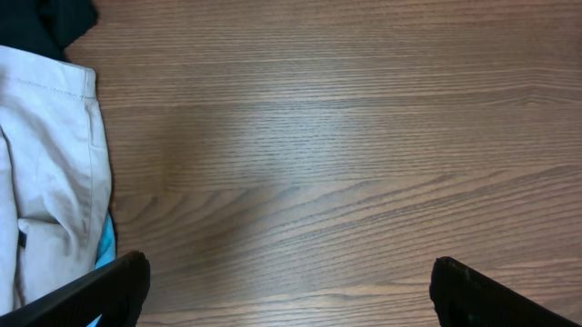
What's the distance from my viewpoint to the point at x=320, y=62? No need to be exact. 32 cm
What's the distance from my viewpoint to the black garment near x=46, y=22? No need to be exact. 26 cm
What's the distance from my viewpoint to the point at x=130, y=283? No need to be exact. 8 cm
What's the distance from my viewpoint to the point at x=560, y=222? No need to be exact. 38 cm
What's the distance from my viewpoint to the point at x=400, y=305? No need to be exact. 34 cm
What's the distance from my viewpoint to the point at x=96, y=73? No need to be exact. 29 cm
